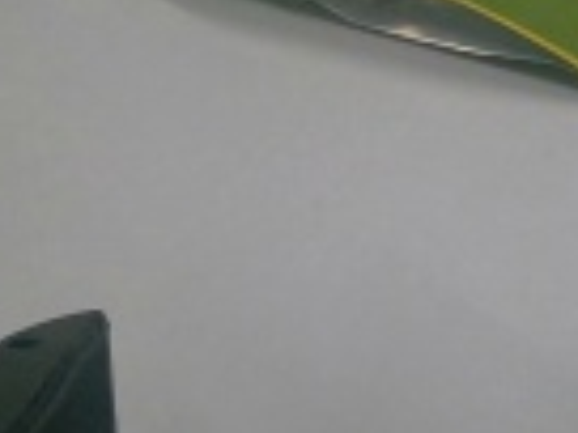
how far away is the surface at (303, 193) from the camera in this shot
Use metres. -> It's about 0.193 m away.
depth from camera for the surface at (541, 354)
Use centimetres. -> 16.1 cm from the camera.
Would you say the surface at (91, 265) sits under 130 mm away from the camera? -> no
